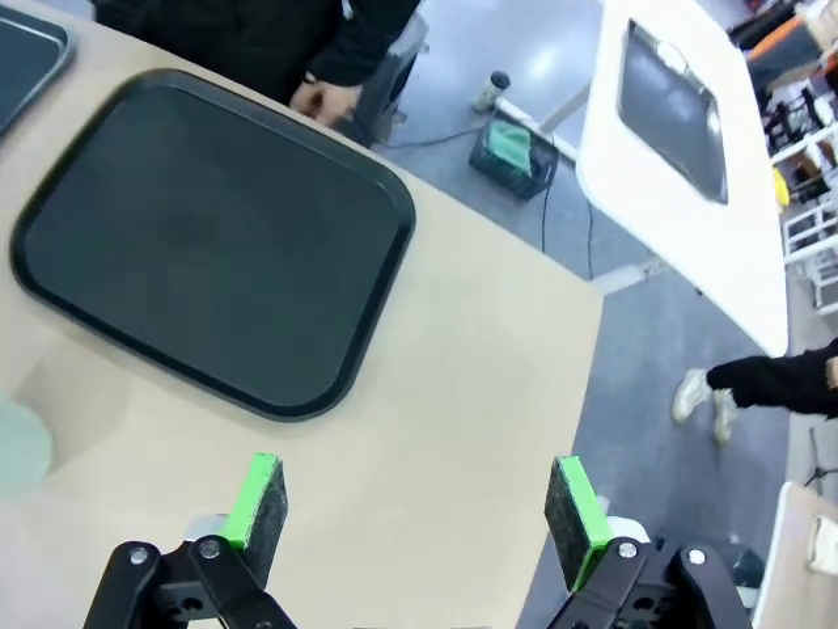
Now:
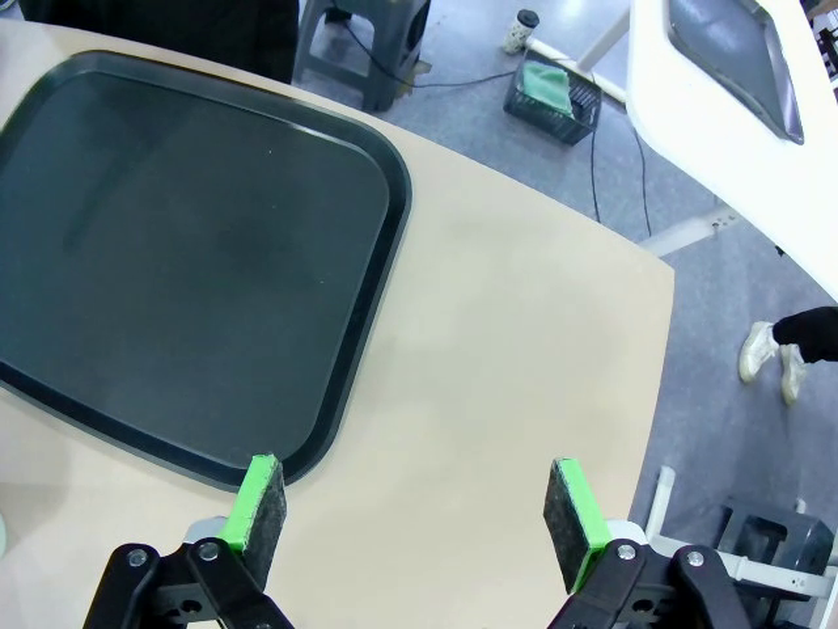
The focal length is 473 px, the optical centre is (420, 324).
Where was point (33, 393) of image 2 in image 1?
[106, 334]
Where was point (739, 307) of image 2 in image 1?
[674, 355]
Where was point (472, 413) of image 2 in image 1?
[448, 381]
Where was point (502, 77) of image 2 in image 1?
[469, 134]
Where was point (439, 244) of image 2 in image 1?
[430, 258]
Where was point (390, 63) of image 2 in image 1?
[375, 111]
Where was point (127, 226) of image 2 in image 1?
[200, 214]
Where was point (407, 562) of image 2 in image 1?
[397, 492]
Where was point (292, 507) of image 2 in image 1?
[313, 440]
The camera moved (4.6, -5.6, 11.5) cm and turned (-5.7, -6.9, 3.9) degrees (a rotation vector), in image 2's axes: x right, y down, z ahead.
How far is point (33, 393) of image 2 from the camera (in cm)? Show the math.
In image 1: (106, 334)
Lens distortion: too large to triangulate
Estimated depth ~ 23.7 cm
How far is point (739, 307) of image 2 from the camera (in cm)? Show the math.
In image 1: (674, 355)
Lens distortion: too large to triangulate
Estimated depth ~ 152.6 cm
